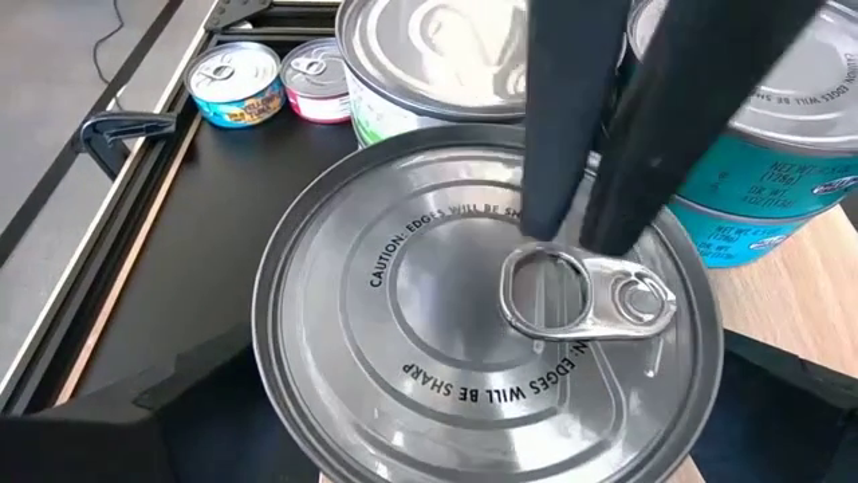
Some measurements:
**Question:** which direction should the robot hand go, and how much, to face the tin near (x=233, y=85) straight on
A rough figure will do. Reply in plain English.
**Answer:** The move is 18 centimeters left and 6 centimeters up.

**Question:** Ignoring left-right and up-down, how far ahead of the fingers along the gripper's pointing direction is the tin near (x=233, y=85)? A rough figure will do. Reply in plain English.
**Answer:** 30 centimeters.

**Question:** Looking at the image, how far left or right of the fingertips is the silver pull-tab lid near (x=630, y=301)? A rough figure will do. Reply in plain English.
**Answer:** Approximately 3 centimeters right.

**Question:** Vertically, in the tool's frame, how far is it from the tool tip's line to the silver pull-tab lid near (x=630, y=301)? A rough figure will do. Reply in plain English.
**Answer:** The silver pull-tab lid near (x=630, y=301) is 2 centimeters up.

